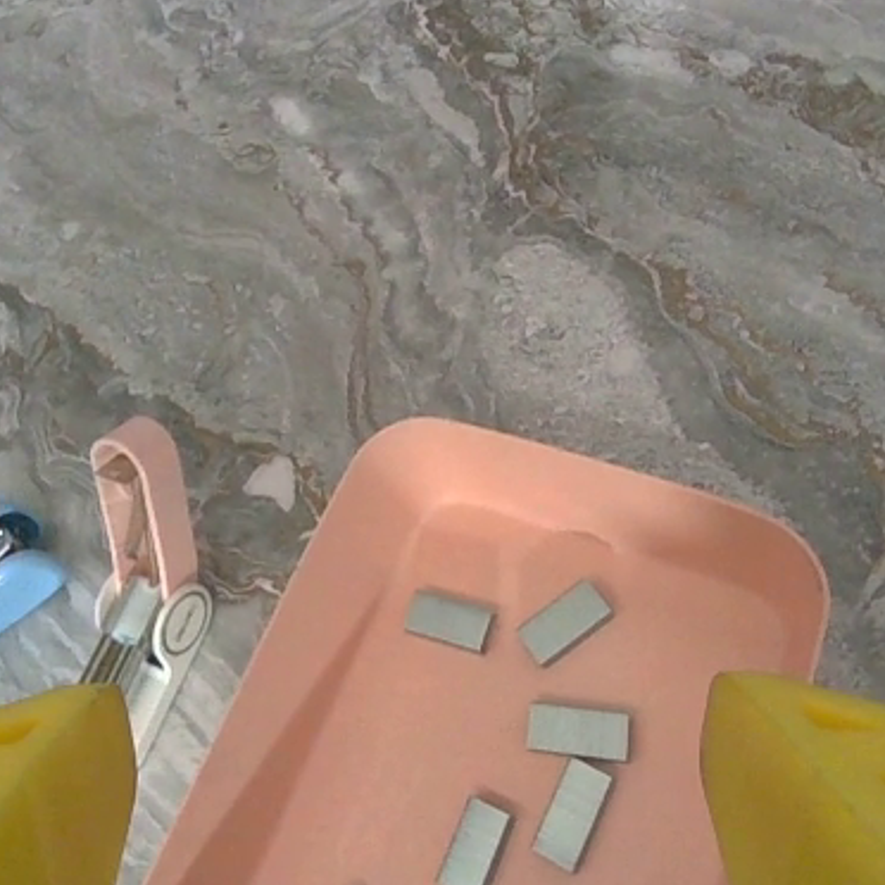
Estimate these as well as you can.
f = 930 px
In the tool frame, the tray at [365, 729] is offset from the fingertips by 1 cm left, 14 cm down and 13 cm forward.
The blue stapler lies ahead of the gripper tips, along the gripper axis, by 18 cm.
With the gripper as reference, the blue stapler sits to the left.
